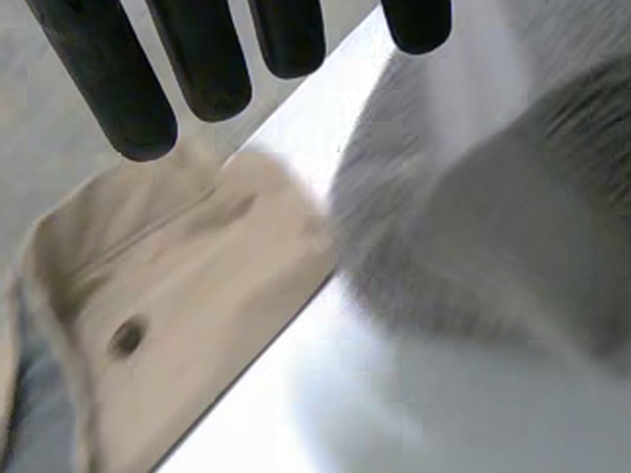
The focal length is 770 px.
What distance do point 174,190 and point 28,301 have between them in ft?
0.279

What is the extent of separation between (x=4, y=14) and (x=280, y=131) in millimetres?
212

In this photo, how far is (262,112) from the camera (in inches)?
25.17

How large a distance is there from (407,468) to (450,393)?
26 millimetres

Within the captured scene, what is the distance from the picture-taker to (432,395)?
22.9 cm

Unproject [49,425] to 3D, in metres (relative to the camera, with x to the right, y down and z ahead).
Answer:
(-0.098, 0.070, 0.296)

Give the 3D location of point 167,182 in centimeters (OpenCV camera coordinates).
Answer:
(-6.9, -2.5, 37.5)

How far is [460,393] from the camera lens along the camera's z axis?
0.224 meters

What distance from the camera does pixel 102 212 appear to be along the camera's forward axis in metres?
0.370

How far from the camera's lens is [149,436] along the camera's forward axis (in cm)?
28.5

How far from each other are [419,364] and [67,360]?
0.147 meters

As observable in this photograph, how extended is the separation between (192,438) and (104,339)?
2.46 inches

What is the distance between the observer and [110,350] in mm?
312

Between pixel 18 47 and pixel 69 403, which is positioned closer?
pixel 69 403

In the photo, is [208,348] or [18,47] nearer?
[208,348]

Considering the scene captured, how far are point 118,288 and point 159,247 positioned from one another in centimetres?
2.9

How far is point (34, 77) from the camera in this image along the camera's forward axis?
0.589 m

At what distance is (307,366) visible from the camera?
270mm

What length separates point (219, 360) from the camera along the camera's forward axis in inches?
11.35

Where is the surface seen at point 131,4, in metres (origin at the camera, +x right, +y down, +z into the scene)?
(-0.136, -0.174, 0.597)
